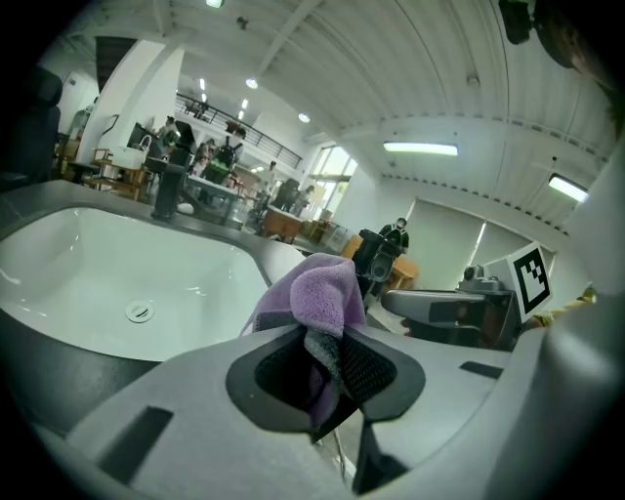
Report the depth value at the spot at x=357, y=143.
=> About 2.91 m.
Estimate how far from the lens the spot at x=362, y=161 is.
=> About 3.33 m.
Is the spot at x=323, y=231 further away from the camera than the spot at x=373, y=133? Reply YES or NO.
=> YES.
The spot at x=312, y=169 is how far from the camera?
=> About 5.44 m.
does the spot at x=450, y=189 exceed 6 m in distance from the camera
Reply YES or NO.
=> NO.
